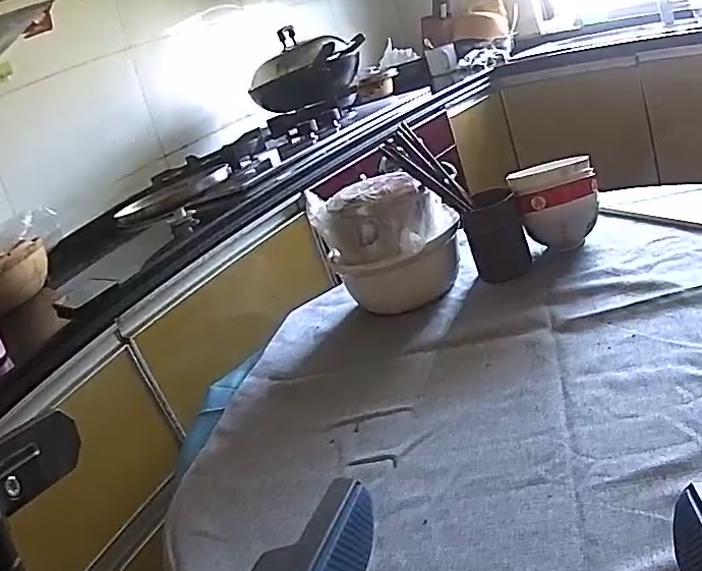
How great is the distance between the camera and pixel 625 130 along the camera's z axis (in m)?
1.63

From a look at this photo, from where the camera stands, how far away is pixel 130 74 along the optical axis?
4.765ft

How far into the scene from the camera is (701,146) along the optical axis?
4.975ft

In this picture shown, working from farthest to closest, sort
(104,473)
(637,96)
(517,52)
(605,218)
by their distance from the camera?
(517,52), (637,96), (605,218), (104,473)

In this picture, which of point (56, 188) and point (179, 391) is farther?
point (56, 188)

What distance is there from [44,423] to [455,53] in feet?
6.83

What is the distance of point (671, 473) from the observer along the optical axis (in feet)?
1.28

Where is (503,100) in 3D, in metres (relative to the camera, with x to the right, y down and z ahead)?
(0.441, -0.568, 1.809)

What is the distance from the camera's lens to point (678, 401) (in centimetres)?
45.2

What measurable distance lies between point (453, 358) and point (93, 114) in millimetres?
1136

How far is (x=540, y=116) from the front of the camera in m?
1.76

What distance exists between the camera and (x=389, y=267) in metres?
0.77

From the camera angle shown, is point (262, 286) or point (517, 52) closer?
point (262, 286)

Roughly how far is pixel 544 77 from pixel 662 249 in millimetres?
1176

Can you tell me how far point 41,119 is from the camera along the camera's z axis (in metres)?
1.26

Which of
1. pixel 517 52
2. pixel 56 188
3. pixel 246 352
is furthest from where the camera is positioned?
pixel 517 52

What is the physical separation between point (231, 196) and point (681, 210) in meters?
0.73

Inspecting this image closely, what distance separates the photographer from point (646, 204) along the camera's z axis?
2.782 ft

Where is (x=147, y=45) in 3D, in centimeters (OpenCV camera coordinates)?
(-55.8, -61.1, 149.0)

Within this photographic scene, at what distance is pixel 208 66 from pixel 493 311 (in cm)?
128.7

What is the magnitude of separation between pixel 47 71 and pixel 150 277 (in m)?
0.77

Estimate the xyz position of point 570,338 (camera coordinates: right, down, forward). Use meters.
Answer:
(0.219, 0.053, 0.601)

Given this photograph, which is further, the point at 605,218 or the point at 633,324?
the point at 605,218
